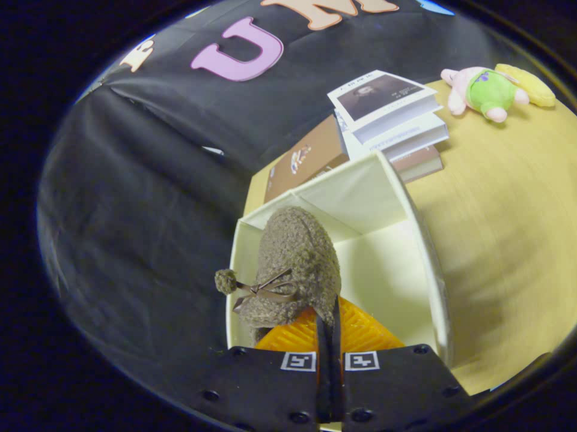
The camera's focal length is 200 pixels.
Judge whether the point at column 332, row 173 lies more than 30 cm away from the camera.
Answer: No.
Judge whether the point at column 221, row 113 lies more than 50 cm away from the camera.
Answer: Yes.
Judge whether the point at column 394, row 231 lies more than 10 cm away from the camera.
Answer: Yes.
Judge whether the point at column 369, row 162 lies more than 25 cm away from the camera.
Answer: No.
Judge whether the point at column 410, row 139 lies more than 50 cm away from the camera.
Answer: No.
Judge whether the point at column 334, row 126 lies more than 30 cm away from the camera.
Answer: Yes.
